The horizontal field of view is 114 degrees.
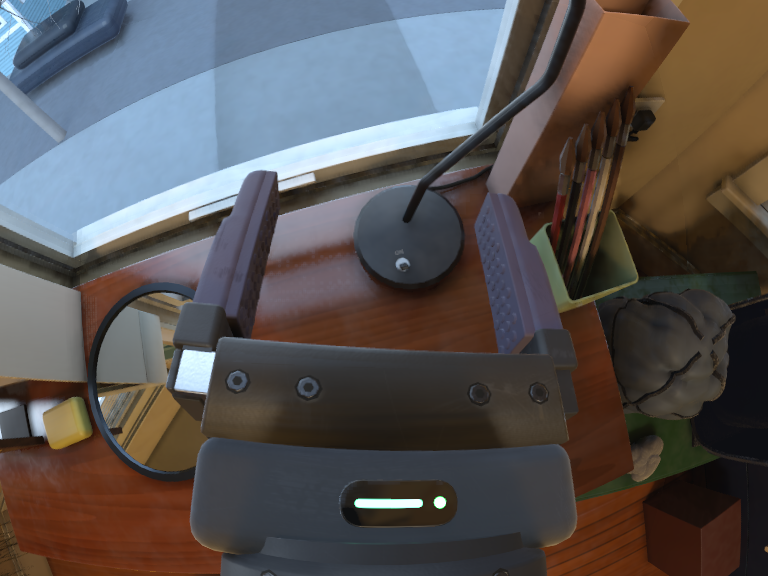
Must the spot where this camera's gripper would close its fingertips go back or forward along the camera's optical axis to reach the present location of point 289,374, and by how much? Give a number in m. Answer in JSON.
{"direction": "back", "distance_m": 0.060}

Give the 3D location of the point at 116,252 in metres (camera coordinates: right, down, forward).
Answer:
(-0.552, -0.073, 0.664)

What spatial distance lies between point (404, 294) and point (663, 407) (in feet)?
1.59

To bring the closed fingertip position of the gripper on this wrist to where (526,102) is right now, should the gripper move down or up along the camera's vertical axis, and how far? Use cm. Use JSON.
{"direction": "up", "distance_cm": 13.1}

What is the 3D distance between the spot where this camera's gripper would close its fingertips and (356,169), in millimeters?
565

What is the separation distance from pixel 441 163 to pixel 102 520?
0.75 m

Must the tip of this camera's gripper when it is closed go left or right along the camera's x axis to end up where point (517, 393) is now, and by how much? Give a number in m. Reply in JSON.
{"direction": "right", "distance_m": 0.027}

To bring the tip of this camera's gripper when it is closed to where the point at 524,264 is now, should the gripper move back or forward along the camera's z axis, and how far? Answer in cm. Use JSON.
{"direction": "back", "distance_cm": 2.2}

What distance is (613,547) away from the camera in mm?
1044

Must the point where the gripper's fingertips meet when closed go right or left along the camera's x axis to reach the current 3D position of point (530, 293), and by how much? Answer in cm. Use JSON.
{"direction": "right", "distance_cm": 4.0}

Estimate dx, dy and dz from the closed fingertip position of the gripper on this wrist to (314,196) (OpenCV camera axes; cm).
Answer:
(-12.6, -13.6, 55.6)

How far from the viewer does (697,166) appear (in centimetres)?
73.7

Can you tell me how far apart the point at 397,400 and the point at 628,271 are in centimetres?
42.1

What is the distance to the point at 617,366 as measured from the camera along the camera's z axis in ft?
1.83

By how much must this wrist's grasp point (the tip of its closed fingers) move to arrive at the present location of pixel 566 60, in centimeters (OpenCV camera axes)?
(14.9, -15.5, 12.6)

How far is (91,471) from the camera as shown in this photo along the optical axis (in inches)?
18.45

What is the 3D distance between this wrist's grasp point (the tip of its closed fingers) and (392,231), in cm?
38.2

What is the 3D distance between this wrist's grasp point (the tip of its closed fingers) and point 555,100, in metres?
0.26

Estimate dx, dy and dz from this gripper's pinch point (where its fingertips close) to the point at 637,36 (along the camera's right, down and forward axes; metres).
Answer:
(0.195, -0.163, 0.081)

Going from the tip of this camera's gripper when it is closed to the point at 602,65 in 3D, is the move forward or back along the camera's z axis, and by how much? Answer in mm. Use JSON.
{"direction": "forward", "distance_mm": 116}
